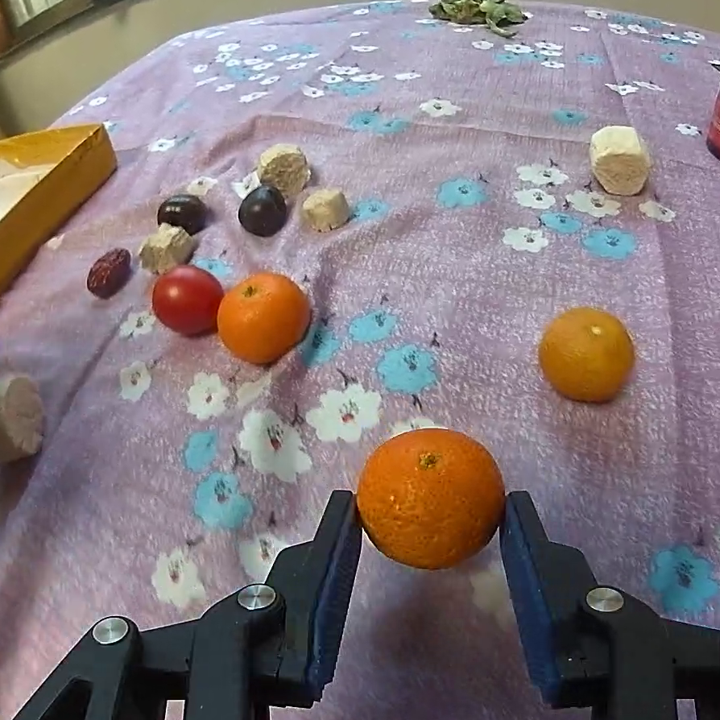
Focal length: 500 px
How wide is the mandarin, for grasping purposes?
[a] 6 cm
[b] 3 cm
[b]
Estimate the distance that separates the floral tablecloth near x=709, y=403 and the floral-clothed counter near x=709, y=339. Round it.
3 cm
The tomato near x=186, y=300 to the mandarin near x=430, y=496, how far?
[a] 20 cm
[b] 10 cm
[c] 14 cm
[c]
